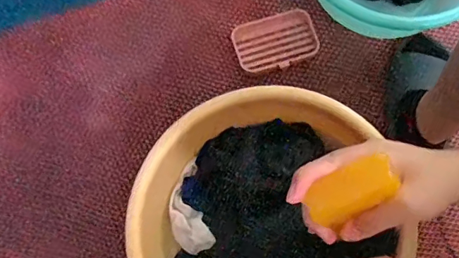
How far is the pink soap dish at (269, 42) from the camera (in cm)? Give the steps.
Opposite edges: (235, 55), (316, 31)
Physical span ≈ 14.0 cm
Span in the image = √((316 − 235)² + (55 − 31)²) = 84 px
Focal length ≈ 450 px
Distance from the camera = focal length × physical span ÷ span in the image = 450 × 14.0 ÷ 84 = 75.0 cm
